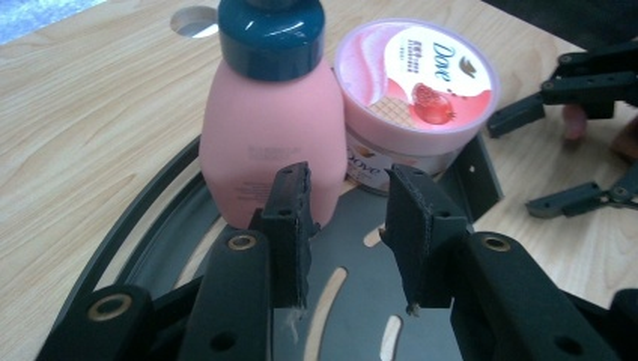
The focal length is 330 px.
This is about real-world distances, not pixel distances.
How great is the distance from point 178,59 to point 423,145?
226 mm

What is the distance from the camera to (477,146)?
0.682 feet

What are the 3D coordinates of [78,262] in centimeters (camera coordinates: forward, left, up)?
(18.9, 14.0, -4.8)

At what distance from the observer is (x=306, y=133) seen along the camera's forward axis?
0.13 metres

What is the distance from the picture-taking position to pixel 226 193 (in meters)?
0.15

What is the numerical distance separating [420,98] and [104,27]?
295 mm

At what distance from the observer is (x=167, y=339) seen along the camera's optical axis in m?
0.06

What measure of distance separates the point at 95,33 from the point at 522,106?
1.189ft

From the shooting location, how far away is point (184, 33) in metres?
0.31

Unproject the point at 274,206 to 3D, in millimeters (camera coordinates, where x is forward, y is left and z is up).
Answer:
(81, 11, -6)

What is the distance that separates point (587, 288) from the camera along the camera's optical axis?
0.672 feet

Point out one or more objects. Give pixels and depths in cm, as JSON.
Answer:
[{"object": "strawberry lid", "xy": [413, 74], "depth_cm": 18.6}, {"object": "dark teal cap", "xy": [271, 42], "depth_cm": 10.5}]

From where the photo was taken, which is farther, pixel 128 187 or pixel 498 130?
pixel 498 130

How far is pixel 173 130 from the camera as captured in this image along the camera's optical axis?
24.3cm

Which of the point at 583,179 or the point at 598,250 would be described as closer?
the point at 598,250

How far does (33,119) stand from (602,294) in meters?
0.41

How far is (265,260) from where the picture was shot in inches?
2.63

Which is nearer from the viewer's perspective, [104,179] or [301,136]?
[301,136]
